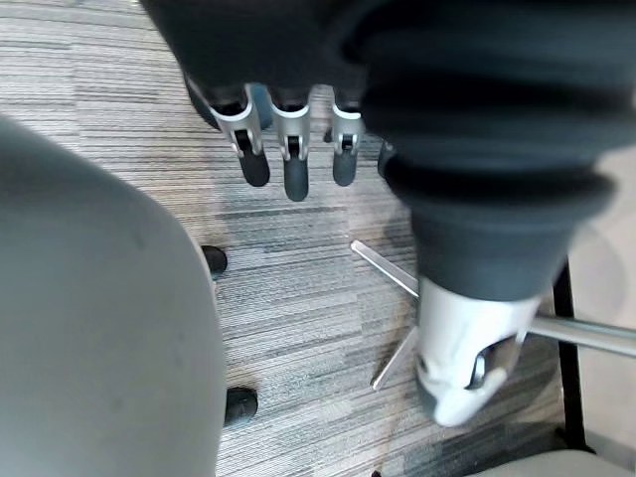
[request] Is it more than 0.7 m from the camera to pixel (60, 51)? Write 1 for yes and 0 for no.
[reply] 0
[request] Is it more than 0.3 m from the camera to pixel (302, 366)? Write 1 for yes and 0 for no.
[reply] 1
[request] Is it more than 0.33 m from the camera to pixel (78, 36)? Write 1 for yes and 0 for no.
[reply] 1
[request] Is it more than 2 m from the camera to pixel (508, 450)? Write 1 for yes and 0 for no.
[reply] 0
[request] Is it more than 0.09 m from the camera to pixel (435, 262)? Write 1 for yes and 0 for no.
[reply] 0
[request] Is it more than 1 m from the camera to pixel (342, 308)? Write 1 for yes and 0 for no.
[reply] 0
